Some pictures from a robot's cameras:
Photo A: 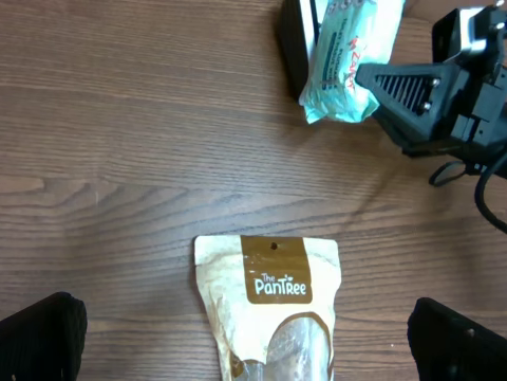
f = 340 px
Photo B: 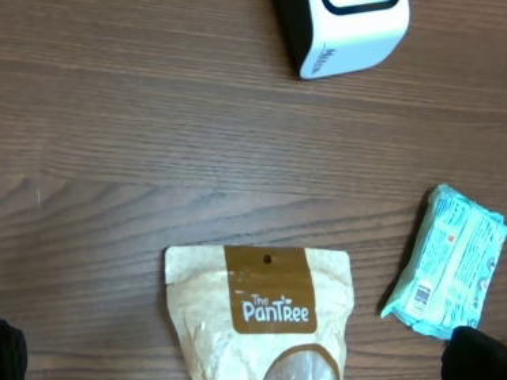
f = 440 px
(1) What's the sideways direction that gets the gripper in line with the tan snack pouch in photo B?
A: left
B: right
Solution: B: right
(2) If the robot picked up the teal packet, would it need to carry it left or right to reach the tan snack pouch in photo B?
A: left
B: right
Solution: A: left
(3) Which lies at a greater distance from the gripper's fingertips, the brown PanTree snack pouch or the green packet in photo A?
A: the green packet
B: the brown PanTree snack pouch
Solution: A: the green packet
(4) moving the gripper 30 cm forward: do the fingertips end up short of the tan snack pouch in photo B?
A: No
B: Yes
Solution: A: No
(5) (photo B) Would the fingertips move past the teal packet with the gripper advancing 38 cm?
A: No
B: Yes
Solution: B: Yes
